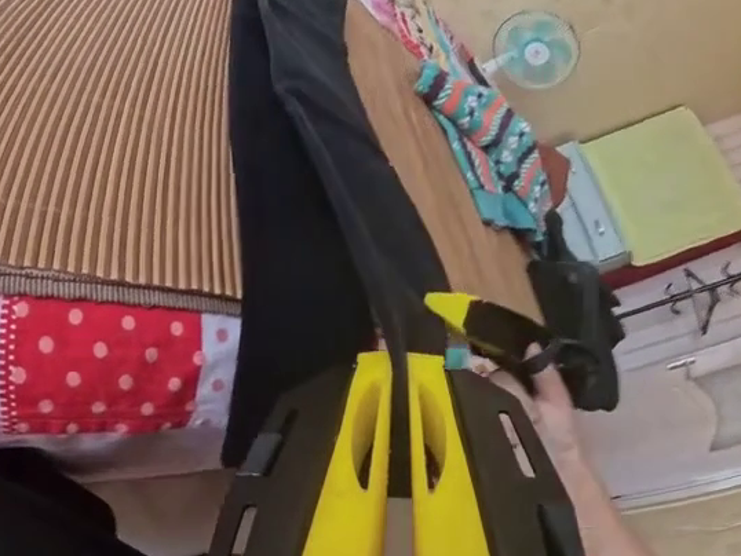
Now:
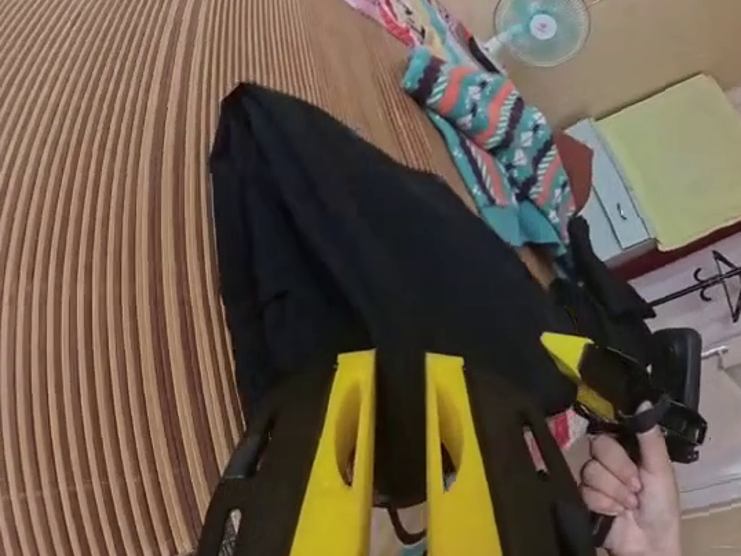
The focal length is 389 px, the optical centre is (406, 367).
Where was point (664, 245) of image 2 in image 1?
[638, 260]
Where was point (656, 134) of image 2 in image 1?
[636, 158]
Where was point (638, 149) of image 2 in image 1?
[618, 172]
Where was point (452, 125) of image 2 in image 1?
[453, 124]
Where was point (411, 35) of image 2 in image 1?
[421, 49]
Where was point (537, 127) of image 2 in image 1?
[523, 134]
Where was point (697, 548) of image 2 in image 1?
[663, 535]
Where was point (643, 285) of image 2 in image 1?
[617, 298]
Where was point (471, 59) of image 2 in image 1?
[469, 76]
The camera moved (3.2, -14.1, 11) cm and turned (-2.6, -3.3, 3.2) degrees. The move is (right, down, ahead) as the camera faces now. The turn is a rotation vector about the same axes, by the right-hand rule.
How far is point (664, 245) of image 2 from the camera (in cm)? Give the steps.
Match in image 1: (638, 260)
Lens distortion: too large to triangulate
Depth by eye ≈ 187.6 cm
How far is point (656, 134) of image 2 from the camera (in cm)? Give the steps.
Match in image 1: (636, 158)
Lens distortion: too large to triangulate
Depth by eye ≈ 181.0 cm
